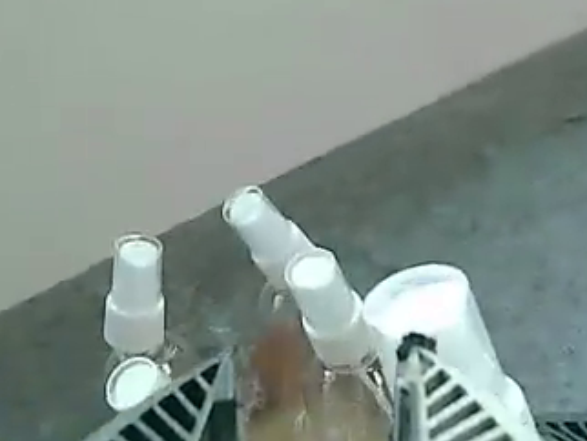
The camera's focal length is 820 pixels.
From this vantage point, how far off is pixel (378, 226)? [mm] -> Looks like 488 millimetres.
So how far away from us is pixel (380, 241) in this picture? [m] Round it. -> 0.48 metres, roughly.
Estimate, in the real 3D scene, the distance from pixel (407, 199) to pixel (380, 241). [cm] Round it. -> They're about 4 centimetres apart.
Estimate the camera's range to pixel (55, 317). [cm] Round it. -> Its depth is about 47 centimetres.
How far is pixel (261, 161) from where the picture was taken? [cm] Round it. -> 57 centimetres or so.
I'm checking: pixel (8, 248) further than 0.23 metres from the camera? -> Yep.
